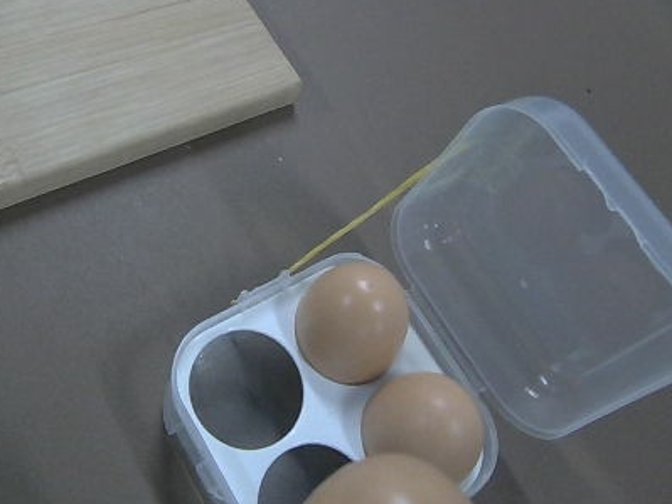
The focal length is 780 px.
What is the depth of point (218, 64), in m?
0.370
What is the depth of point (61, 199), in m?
0.328
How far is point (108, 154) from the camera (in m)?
0.330
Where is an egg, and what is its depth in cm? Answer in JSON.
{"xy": [352, 310], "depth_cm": 28.0}
